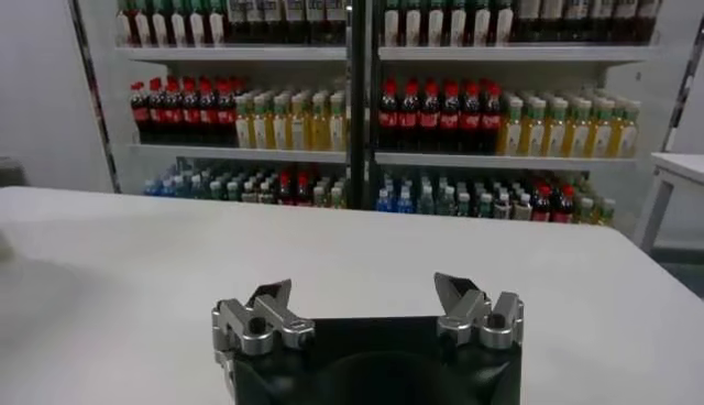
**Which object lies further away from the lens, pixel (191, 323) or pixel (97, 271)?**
pixel (97, 271)

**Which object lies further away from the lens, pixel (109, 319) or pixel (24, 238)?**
pixel (24, 238)

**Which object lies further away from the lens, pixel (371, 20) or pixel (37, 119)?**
pixel (37, 119)

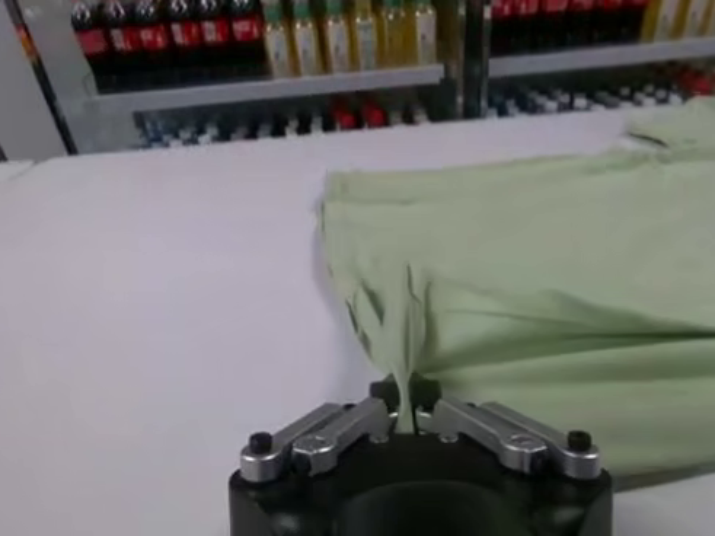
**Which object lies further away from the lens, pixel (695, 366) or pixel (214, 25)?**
pixel (214, 25)

